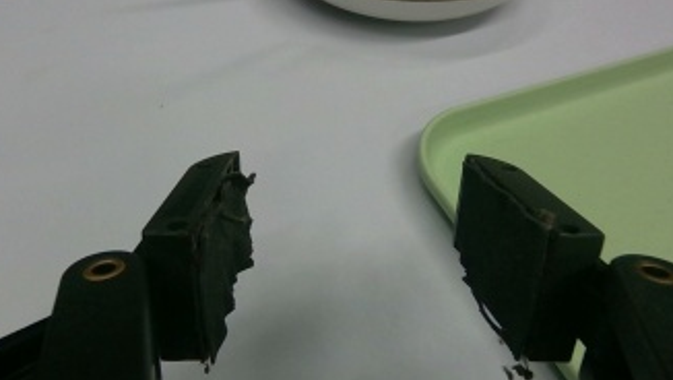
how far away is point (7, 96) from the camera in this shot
0.225 meters
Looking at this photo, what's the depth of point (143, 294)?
0.063 meters
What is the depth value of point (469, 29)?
0.286 meters
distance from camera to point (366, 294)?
0.167 meters
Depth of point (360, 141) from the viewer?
0.217 meters
